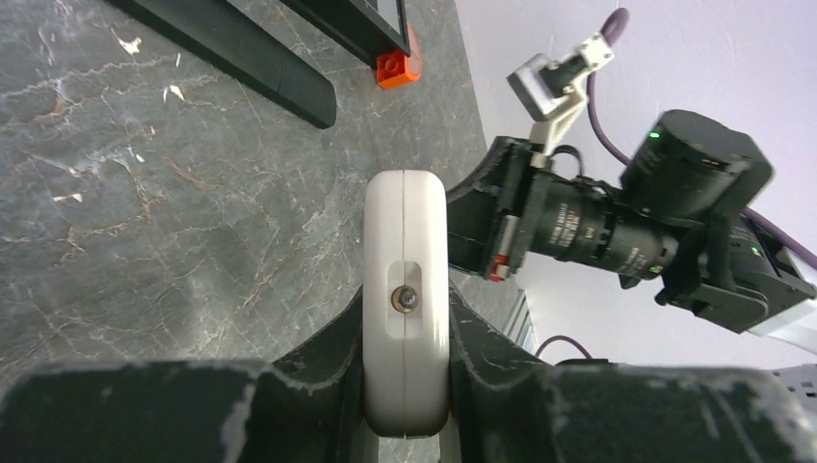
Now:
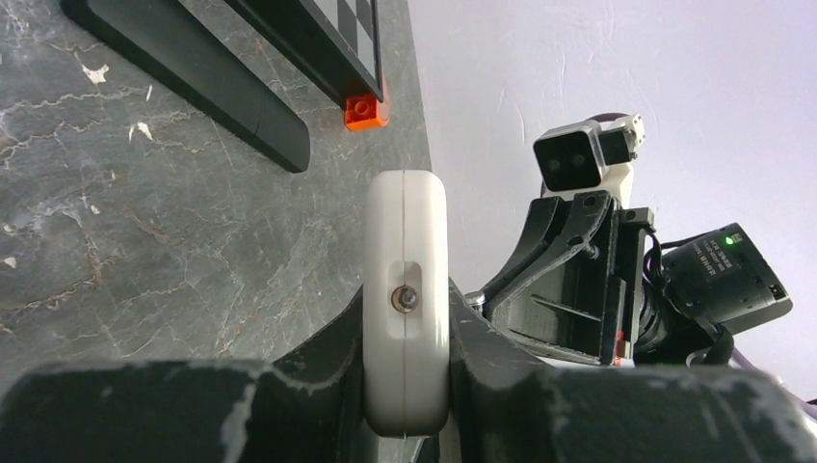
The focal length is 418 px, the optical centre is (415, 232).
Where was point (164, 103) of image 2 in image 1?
[192, 68]
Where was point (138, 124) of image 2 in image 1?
[170, 87]
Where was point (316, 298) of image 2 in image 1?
[354, 245]
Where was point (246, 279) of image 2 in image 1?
[281, 223]
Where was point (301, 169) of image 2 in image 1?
[329, 125]
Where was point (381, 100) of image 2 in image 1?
[408, 55]
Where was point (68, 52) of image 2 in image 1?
[106, 28]
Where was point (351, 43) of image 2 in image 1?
[370, 2]
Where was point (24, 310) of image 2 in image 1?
[92, 234]
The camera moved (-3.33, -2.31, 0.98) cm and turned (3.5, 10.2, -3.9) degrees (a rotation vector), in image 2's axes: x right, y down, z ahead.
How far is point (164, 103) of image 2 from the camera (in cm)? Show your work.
Same point in image 1: (192, 68)
Lens distortion: small
Without the rotation = (192, 68) rotated by (-3.5, -10.2, 3.9) degrees = (105, 61)
Shift in x = 105 − 164 = -59 px
Pixels from centre = 105 − 415 = -310 px
Depth = (focal length × move right − pixels from centre × move ahead) / shift = (418 × (-3.33) − (-310) × 0.98) / (-59) = (-1391.94 − (-303.8)) / (-59) = -1088.14 / (-59) = 18.4 cm
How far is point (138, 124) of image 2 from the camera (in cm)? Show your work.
Same point in image 1: (170, 87)
Lens distortion: small
Without the rotation = (170, 87) rotated by (-3.5, -10.2, 3.9) degrees = (76, 78)
Shift in x = 76 − 138 = -62 px
Pixels from centre = 76 − 415 = -339 px
Depth = (focal length × move right − pixels from centre × move ahead) / shift = (418 × (-3.33) − (-339) × 0.98) / (-62) = (-1391.94 − (-332.22)) / (-62) = -1059.72 / (-62) = 17.1 cm
